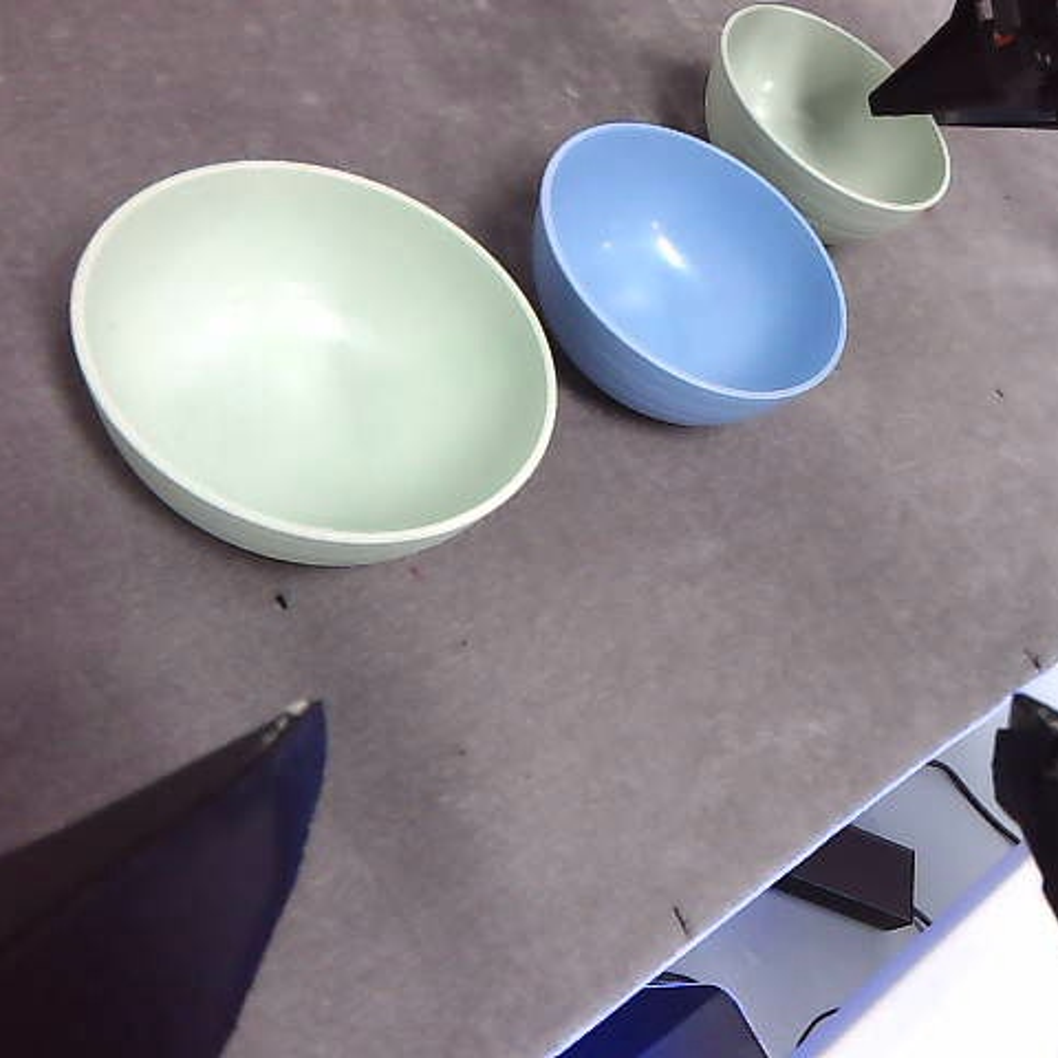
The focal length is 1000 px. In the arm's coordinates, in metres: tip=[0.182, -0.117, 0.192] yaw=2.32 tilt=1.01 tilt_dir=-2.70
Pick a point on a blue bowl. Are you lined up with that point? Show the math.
Blue bowl: at (691, 270)
Spot straight below the gripper: (367, 1004)
Gap right in the image ≈ 0.096 m
Gap up in the image ≈ 0.311 m
Image right, in the arm's axes = (cos(yaw), sin(yaw)) = (cos(2.32), sin(2.32)) = (-0.681, 0.732)
Image up, in the arm's axes = (-sin(yaw), cos(yaw)) = (-0.732, -0.681)
Move = gap right · image right + gap up · image up = 0.096 · (-0.681, 0.732) + 0.311 · (-0.732, -0.681) = (-0.293, -0.142) m
New position = tip + move = (0.182, -0.117) + (-0.293, -0.142) = (-0.111, -0.259) m
Distance to move = √((-0.293)² + (-0.142)²) = 0.326 m
Lined up (within 0.02 m)? 0.326 ≥ 0.02, so no
